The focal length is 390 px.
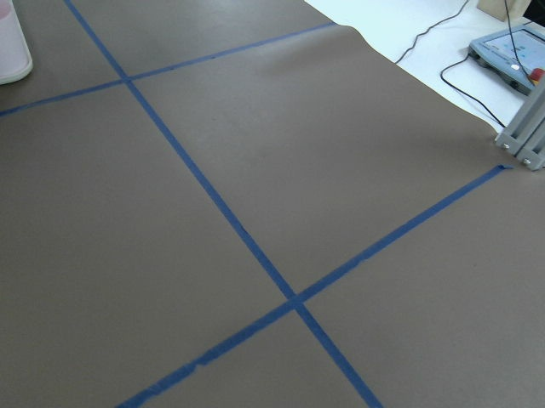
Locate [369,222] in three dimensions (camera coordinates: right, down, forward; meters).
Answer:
(0.107, 0.022, 0.439)

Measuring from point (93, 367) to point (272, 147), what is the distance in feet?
1.021

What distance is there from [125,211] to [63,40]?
36.8 centimetres

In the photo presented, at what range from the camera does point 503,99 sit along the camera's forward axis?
2.666 feet

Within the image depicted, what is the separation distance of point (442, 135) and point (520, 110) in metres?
0.096

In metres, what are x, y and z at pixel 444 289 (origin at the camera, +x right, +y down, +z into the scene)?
(0.171, 0.087, 0.394)

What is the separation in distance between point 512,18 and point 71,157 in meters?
1.146

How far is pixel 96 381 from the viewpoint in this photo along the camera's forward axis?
0.311m

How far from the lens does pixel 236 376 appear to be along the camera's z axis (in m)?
0.324

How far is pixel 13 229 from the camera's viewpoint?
15.40 inches

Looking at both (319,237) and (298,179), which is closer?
(319,237)

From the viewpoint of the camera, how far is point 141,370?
0.320 m

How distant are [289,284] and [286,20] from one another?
0.533 meters

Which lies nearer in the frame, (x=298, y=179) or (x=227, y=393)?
(x=227, y=393)

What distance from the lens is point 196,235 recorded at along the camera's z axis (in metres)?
0.407

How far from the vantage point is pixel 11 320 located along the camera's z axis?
1.100 feet

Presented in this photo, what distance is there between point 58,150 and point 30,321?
8.42 inches

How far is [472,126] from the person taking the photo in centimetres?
56.7

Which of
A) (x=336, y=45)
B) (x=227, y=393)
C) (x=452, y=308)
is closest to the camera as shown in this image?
(x=227, y=393)

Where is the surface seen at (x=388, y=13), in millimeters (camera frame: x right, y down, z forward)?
(298, -491, 1016)

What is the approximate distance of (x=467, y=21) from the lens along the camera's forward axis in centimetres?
102.7

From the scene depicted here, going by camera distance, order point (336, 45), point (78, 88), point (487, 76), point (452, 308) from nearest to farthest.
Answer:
point (452, 308) < point (78, 88) < point (336, 45) < point (487, 76)

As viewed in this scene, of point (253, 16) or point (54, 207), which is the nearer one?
point (54, 207)
